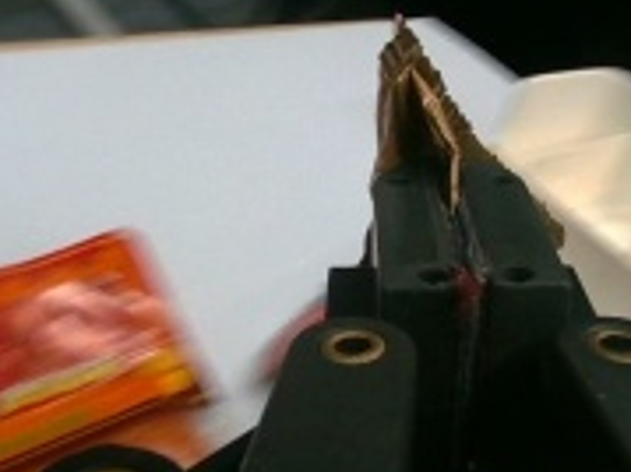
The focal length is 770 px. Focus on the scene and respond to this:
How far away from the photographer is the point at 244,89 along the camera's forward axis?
20.49 inches

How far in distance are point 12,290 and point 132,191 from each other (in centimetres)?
10.9

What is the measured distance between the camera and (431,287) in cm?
8.1

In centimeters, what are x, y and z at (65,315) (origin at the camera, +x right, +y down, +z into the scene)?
(-9.7, 3.1, 30.7)

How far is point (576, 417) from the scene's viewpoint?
0.227 feet

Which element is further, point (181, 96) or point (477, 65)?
point (477, 65)

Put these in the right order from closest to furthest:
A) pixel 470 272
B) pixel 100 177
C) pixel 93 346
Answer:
pixel 470 272, pixel 93 346, pixel 100 177

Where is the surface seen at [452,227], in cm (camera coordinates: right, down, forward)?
(1.7, -0.1, 9.3)

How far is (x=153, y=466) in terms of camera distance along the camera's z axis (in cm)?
6.2

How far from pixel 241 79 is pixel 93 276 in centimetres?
24.7

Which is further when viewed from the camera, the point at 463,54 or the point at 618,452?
the point at 463,54

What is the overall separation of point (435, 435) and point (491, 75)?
2.102ft

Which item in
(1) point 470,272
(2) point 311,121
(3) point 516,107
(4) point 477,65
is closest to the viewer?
(1) point 470,272

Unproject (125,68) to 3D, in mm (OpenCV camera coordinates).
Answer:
(-120, -107, 493)

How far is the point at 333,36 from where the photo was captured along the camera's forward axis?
0.638 metres

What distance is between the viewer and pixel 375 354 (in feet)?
0.239

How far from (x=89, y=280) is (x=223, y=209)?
0.361ft

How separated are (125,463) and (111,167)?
1.198ft

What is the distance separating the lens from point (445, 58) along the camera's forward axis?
0.672 meters

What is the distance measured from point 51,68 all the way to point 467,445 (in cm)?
43.8

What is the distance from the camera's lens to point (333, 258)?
41.1 cm

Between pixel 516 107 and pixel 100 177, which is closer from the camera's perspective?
pixel 100 177

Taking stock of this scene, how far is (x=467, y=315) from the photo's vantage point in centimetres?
8.1
